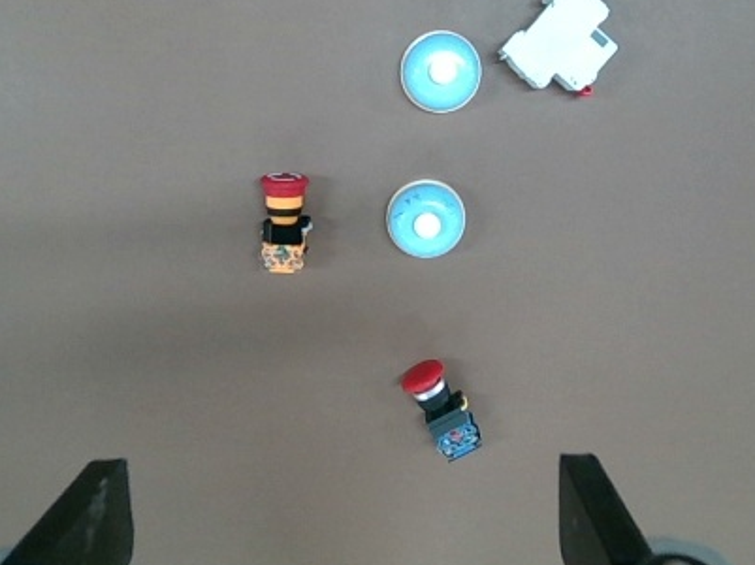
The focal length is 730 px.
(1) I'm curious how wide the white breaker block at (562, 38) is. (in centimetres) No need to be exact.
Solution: 8 cm
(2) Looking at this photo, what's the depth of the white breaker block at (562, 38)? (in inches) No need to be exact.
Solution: The camera is 21 in from the white breaker block at (562, 38).
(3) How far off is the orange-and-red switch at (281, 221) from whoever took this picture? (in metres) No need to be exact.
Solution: I'd say 0.58 m.
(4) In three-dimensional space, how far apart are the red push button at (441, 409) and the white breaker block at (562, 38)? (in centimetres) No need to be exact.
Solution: It's about 31 cm.
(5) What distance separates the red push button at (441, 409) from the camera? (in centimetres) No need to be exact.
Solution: Its depth is about 60 cm.
